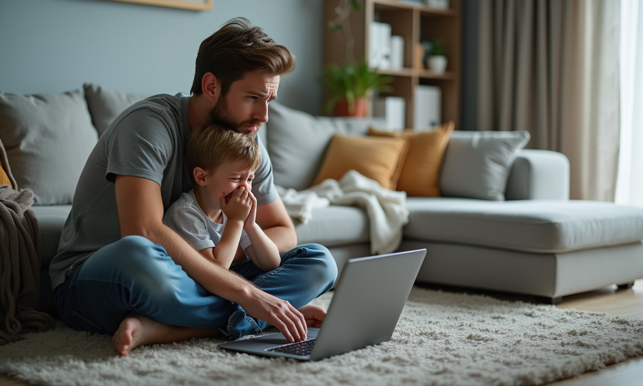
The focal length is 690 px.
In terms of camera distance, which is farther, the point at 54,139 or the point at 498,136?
the point at 498,136

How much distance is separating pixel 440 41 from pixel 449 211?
7.10 ft

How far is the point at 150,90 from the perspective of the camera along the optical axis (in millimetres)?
3453

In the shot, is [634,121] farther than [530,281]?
Yes

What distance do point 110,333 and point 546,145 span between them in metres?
3.19

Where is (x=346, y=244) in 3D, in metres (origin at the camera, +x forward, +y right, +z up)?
(2.86, 0.10, -0.21)

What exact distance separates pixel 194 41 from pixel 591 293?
2.26 meters

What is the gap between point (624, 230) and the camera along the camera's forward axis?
2814mm

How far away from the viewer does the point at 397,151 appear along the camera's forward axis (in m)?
3.44

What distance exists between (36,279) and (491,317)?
4.60ft

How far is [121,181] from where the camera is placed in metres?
1.66

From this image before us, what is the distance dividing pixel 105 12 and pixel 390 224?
1.67 m

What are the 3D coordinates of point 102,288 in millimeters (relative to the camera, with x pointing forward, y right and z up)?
(1628, -515, -225)

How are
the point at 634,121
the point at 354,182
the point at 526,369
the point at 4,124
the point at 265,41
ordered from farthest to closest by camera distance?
the point at 634,121
the point at 354,182
the point at 4,124
the point at 265,41
the point at 526,369

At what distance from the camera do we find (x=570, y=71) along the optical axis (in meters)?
4.13

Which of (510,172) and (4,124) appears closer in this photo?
(4,124)

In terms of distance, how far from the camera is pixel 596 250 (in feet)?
8.99

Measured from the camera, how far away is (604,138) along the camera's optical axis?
3967 millimetres

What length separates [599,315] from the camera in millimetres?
2285

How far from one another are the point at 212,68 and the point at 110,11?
1.67 metres

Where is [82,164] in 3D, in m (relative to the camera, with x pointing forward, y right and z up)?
(2.63, -0.91, 0.11)

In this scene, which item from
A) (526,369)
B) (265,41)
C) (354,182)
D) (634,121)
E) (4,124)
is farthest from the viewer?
(634,121)

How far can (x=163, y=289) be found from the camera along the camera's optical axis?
5.24ft
